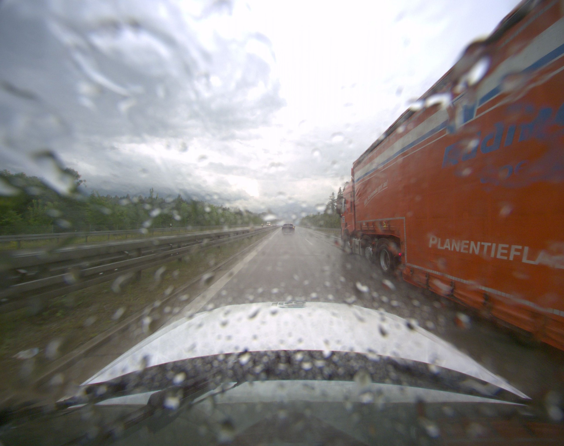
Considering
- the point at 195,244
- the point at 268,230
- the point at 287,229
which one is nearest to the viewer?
the point at 195,244

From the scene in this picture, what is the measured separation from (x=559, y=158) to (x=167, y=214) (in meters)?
38.7

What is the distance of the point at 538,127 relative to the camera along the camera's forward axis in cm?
236

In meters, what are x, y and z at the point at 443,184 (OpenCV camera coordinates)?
(2.78, -0.64, 3.71)

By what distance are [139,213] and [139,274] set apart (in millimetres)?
26456

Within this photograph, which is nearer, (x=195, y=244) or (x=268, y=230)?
(x=195, y=244)

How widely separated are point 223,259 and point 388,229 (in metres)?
6.41

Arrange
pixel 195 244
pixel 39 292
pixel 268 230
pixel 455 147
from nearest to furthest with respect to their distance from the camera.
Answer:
pixel 39 292 < pixel 455 147 < pixel 195 244 < pixel 268 230

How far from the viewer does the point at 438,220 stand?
153 inches

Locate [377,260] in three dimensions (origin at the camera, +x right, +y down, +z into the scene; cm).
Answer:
(292, 121, 671)

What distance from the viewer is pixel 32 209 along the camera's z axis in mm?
16176

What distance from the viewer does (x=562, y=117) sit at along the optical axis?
2155 millimetres

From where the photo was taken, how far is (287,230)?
2680 centimetres

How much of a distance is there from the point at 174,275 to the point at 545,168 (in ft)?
23.8

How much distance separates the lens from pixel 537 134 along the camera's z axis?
2.39 metres

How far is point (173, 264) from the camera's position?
702 centimetres

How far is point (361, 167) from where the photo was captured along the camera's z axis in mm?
8069

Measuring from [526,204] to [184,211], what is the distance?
4305 centimetres

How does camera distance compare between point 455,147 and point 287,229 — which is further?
point 287,229

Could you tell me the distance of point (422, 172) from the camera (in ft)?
14.0

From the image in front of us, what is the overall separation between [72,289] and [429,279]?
241 inches

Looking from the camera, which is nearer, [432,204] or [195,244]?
[432,204]

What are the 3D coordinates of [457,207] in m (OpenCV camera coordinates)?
(2.81, -0.22, 3.45)
